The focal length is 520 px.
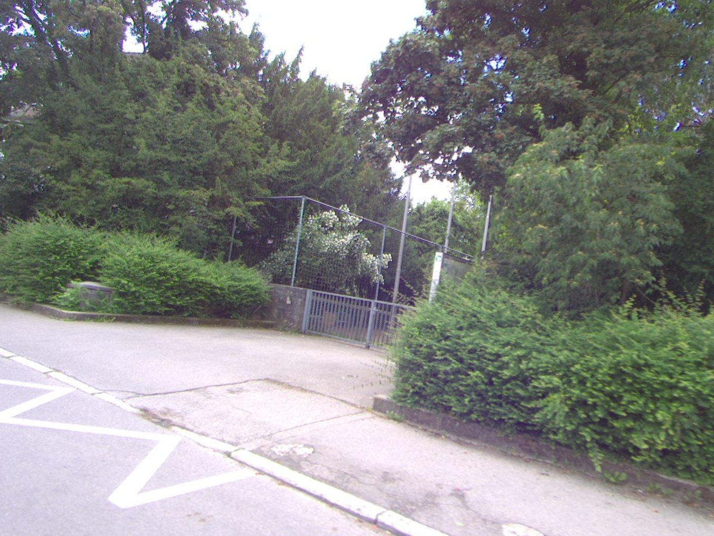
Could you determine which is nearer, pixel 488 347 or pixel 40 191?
pixel 488 347

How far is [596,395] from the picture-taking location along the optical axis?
14.6 feet

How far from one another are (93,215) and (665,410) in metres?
14.2

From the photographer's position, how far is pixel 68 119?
44.6 feet

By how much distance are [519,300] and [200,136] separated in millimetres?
10507

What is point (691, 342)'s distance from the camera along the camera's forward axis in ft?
14.1

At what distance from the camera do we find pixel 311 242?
15.5 m

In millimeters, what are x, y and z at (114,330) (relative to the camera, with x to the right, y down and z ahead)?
(-4277, 1078, 9723)

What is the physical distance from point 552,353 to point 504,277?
87.7 inches

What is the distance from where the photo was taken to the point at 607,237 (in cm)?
516

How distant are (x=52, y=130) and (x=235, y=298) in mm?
6202

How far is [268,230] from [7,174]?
8.97 metres

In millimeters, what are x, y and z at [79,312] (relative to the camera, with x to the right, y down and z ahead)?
(-5275, 831, 10548)

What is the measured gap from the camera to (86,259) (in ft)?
37.0

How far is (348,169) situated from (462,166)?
45.9 ft

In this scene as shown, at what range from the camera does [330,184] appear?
18983mm

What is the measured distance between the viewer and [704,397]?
13.3ft

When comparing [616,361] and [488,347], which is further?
[488,347]

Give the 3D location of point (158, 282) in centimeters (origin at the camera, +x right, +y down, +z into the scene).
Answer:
(-417, 30, 1155)

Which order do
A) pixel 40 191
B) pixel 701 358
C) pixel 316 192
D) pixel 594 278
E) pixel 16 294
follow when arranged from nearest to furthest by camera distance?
pixel 701 358, pixel 594 278, pixel 16 294, pixel 40 191, pixel 316 192

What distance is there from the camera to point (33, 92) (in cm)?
1606

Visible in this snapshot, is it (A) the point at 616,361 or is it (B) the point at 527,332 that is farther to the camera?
(B) the point at 527,332

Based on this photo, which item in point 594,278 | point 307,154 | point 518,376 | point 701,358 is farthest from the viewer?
point 307,154
